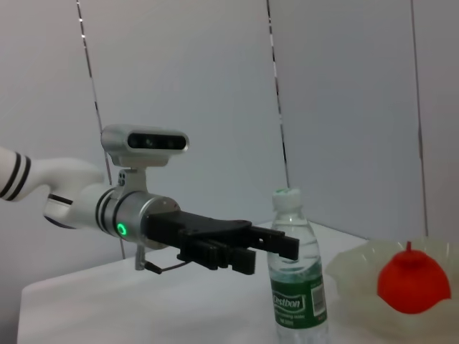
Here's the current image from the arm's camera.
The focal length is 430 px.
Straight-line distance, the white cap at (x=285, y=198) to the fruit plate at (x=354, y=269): 19.2 cm.
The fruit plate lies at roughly 59.3 cm from the camera.
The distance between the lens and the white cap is 47.1 cm.
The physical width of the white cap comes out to 3.1 cm.
